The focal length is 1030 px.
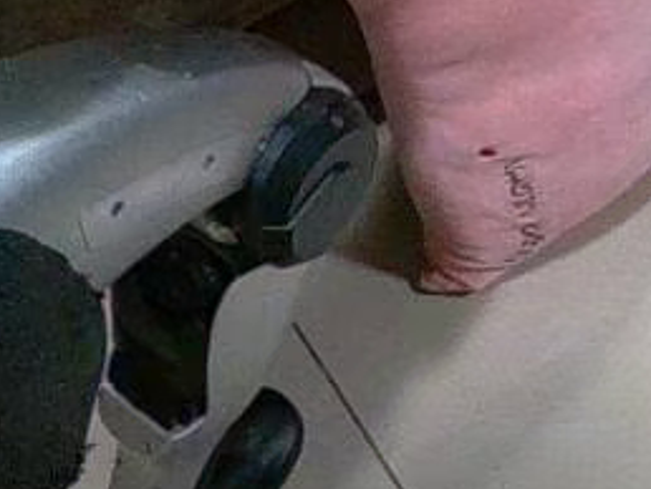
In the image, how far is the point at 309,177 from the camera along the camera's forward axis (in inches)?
17.04

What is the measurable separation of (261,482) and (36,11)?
32.1cm

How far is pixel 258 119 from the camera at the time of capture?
1.367ft

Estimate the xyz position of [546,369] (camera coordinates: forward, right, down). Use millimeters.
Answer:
(667, 143, 81)

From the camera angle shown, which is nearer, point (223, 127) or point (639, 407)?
point (223, 127)

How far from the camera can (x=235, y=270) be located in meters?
0.461

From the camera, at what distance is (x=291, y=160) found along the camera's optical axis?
42.6 centimetres

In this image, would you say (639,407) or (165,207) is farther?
(639,407)

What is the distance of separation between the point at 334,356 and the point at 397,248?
0.088 m

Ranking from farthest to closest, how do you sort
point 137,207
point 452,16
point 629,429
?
1. point 629,429
2. point 452,16
3. point 137,207

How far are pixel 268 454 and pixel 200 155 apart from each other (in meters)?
0.321

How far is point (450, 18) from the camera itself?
19.36 inches

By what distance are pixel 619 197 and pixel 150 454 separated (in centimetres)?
36.1

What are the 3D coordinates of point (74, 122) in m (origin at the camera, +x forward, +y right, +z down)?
(0.347, -0.084, -0.041)

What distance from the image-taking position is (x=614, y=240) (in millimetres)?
690

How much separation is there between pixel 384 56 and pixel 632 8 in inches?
5.24

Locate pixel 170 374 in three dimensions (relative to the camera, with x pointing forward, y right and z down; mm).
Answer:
(509, -76, 63)

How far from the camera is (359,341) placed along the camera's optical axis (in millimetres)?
703

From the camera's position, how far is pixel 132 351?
50.7cm

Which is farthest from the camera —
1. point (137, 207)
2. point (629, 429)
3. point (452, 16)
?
point (629, 429)

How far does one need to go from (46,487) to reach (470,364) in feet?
1.989

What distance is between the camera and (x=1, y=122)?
0.334 metres

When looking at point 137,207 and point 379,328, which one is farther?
point 379,328
